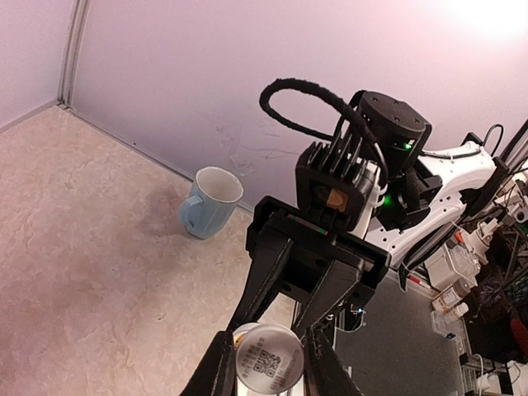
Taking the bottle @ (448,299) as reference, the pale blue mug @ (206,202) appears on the left side in the photo.
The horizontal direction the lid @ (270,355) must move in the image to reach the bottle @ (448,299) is right.
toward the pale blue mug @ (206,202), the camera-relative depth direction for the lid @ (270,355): farther
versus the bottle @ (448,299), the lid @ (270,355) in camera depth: closer
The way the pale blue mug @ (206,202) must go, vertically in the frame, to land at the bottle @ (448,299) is down.
